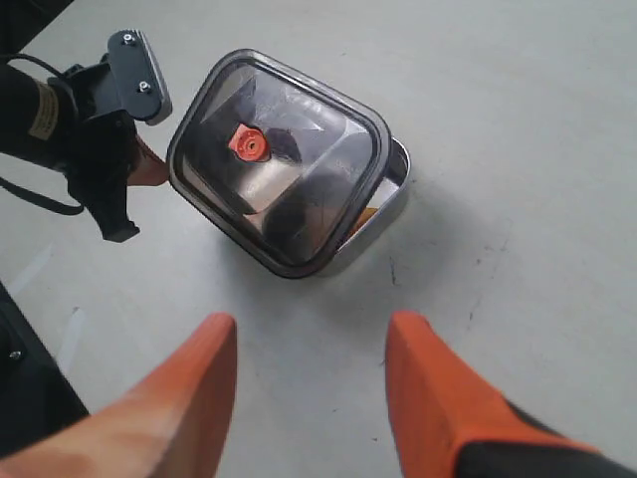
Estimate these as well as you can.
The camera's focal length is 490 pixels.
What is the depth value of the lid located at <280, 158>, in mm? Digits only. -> 464
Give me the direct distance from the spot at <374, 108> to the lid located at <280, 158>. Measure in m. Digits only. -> 0.138
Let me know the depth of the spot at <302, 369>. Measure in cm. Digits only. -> 43.8
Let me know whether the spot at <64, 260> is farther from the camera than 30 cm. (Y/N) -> Y
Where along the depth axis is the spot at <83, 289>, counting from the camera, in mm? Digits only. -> 553
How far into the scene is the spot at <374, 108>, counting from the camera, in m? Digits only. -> 0.538
